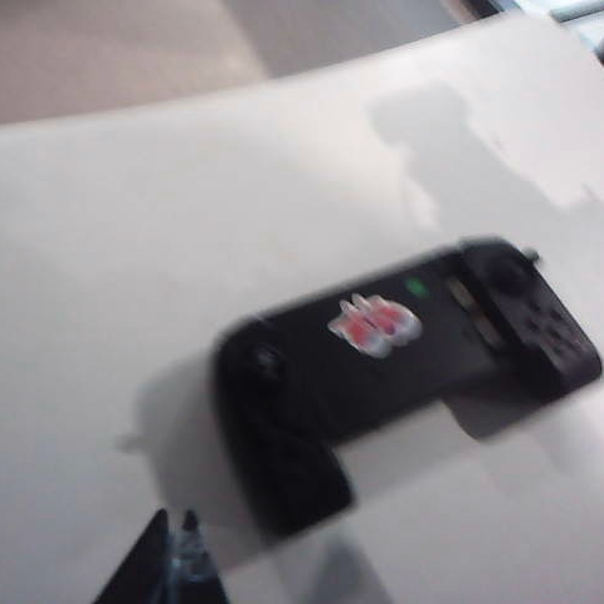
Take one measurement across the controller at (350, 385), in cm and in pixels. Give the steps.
True size ~ 21.3 cm
Opposite edges: (229, 448), (548, 284)
Size in the image = sqrt((548 - 229)**2 + (448 - 284)**2) = 359 px
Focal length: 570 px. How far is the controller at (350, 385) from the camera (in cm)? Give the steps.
Depth = focal length * true size / size in the image = 570 * 21.3 / 359 = 33.8 cm
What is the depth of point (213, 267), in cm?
36.1
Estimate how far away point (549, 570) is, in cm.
30.8
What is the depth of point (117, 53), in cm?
141.3
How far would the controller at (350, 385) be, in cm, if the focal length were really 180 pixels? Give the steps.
Depth = focal length * true size / size in the image = 180 * 21.3 / 359 = 10.7 cm
